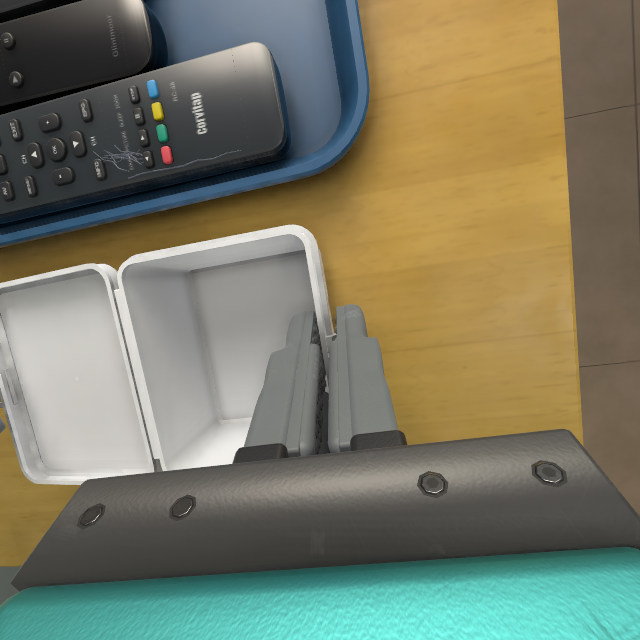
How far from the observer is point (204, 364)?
0.661 feet

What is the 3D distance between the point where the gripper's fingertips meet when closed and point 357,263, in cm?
5.3

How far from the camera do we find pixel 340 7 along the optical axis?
0.513ft

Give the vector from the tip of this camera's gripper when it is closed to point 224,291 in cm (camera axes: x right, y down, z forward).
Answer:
(-5.9, -2.3, 4.3)

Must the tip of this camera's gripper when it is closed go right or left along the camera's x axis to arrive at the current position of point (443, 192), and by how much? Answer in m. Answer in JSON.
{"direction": "right", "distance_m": 0.058}

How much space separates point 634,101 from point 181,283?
1095 mm

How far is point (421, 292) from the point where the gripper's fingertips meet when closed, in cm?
6.2

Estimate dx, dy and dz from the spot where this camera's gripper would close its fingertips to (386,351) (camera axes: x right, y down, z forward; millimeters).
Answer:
(32, 10, 38)

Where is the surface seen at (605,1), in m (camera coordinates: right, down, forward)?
(0.630, -0.702, 0.767)

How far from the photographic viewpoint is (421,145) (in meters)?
0.174

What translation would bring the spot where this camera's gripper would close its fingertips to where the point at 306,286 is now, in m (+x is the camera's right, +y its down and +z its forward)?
(-0.012, -0.025, 0.036)

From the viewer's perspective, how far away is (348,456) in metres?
0.064

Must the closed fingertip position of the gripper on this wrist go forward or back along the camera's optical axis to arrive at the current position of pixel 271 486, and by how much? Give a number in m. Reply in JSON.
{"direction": "back", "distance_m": 0.092}

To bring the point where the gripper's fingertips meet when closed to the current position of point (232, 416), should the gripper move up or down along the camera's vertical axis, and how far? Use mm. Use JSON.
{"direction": "down", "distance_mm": 50}

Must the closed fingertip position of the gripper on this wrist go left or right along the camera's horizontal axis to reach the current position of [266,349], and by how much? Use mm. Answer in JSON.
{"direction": "left", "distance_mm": 35}

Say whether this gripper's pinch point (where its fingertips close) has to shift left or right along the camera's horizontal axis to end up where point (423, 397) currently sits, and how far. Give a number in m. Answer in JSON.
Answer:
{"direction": "right", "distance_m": 0.053}

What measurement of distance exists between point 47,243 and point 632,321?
44.54 inches

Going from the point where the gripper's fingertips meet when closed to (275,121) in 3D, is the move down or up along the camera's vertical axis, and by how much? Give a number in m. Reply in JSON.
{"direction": "up", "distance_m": 0.098}

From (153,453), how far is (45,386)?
7.8 cm

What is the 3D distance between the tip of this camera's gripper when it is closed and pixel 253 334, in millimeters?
62
